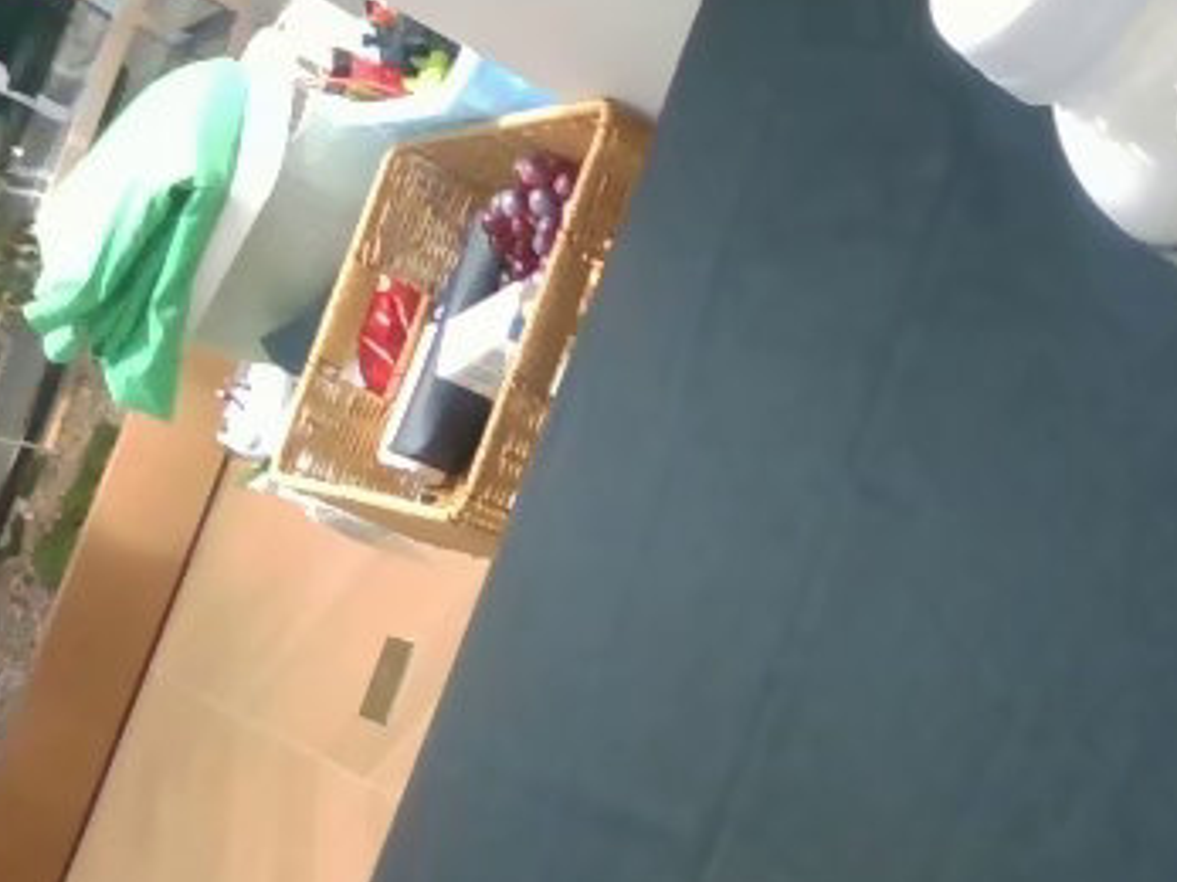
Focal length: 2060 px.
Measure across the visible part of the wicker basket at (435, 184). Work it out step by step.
True size ≈ 26.4 cm
Opposite edges: (377, 520), (531, 114)
Apparent size = √((531 − 377)² + (520 − 114)²) = 434 px
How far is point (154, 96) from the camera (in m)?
1.49
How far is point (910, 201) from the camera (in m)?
0.62
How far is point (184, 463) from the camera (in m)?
3.00
